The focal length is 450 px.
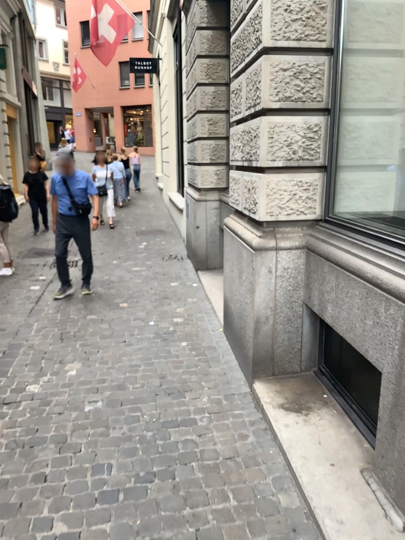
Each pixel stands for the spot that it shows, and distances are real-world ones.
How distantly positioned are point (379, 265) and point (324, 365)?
3.36ft

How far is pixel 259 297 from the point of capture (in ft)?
9.06

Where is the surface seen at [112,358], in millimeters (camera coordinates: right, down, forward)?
(-680, 716, 3436)

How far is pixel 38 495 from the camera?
1991mm

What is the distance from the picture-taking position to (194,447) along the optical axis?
2.33 metres

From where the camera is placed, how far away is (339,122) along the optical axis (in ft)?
8.79

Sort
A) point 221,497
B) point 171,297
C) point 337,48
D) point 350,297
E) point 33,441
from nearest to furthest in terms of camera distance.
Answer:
point 221,497 → point 350,297 → point 33,441 → point 337,48 → point 171,297

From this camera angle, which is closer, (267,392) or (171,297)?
(267,392)

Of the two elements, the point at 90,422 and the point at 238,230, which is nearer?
the point at 90,422

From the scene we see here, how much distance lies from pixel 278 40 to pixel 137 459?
235cm

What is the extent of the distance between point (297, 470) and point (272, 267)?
114 cm

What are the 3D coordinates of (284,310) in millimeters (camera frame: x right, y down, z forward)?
(513, 284, 2797)

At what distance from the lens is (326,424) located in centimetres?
236

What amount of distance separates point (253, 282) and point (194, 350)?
1.02 m

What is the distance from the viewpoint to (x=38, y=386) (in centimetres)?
302

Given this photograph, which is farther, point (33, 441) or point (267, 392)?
point (267, 392)

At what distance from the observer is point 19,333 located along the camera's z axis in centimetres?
399

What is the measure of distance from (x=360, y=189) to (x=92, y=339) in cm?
241

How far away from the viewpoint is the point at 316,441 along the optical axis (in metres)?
2.24

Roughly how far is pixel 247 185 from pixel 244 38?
973 millimetres

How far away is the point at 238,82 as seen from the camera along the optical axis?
3.06 metres

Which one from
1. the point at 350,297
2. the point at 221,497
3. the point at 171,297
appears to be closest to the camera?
the point at 221,497

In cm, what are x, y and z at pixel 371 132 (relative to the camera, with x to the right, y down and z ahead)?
(102, -79, 273)
